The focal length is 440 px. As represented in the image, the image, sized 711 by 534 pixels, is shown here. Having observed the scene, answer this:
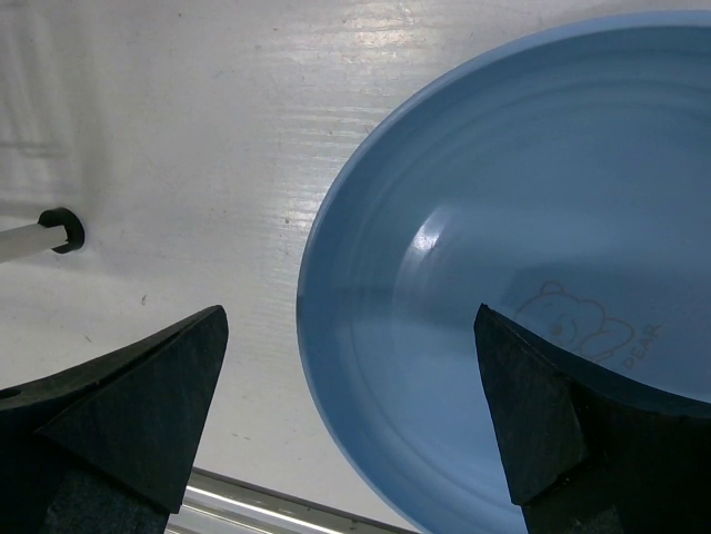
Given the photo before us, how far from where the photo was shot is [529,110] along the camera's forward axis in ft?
0.440

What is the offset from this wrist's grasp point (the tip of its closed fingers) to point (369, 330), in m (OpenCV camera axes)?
(0.007, 0.009, 0.032)

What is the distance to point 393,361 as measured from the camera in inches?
7.30

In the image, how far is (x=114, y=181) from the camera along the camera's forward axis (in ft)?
0.686

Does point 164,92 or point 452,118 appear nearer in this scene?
point 452,118

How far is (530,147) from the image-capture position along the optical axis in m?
0.141

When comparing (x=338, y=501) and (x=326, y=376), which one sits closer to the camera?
(x=326, y=376)

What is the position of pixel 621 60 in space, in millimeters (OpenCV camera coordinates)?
(69, -55, 115)

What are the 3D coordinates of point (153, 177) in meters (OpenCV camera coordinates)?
(-0.097, -0.040, 0.200)

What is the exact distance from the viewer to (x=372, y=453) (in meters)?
0.186

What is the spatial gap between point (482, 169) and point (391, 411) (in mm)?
109

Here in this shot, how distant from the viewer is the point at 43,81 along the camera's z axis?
0.203 meters

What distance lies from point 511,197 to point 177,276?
0.527 feet

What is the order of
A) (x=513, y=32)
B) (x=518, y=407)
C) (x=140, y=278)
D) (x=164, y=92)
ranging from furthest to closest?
(x=140, y=278), (x=164, y=92), (x=513, y=32), (x=518, y=407)

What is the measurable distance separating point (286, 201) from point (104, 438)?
0.118m

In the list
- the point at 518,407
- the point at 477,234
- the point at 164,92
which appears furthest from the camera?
the point at 164,92

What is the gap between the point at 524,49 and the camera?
0.114m

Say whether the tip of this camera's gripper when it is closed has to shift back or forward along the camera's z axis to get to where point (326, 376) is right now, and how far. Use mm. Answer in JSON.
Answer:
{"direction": "forward", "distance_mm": 28}

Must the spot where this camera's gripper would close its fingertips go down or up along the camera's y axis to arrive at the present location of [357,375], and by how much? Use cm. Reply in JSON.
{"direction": "down", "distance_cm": 2.8}

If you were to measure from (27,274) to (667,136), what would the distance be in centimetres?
31.6

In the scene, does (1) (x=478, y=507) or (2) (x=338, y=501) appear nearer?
(1) (x=478, y=507)

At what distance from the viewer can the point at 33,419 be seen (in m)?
0.064

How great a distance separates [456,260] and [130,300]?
0.175 m

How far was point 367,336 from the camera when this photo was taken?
0.182m

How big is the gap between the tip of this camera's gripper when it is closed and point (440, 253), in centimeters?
4.4

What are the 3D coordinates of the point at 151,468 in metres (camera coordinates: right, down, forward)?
(-0.049, 0.047, 0.099)

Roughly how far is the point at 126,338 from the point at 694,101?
10.68 inches
